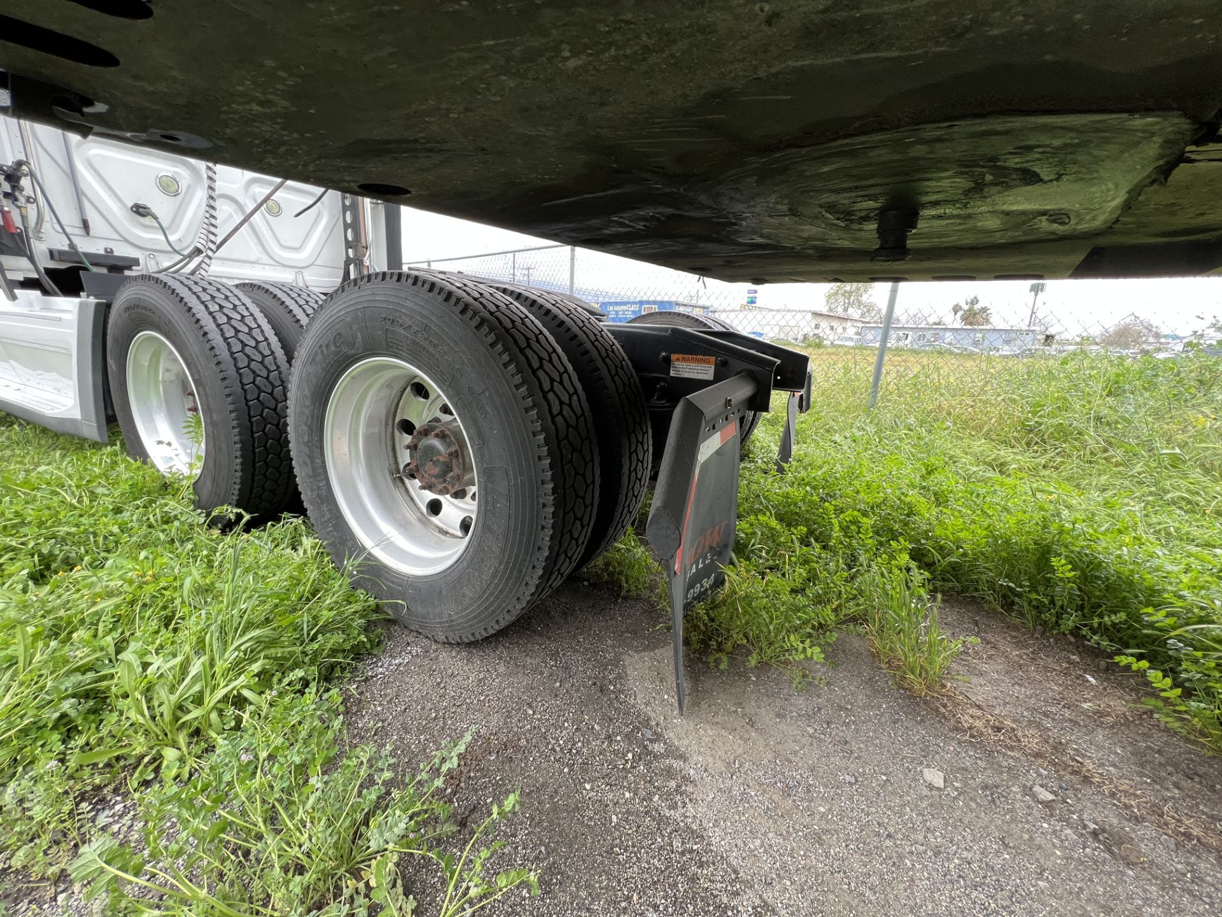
So how far away from us is the aluminum wheel rim at (384,460) in this picture? In feet, please.

6.1 ft

how long the aluminum wheel rim at (384,460) is? In feet, please.

2.1 ft

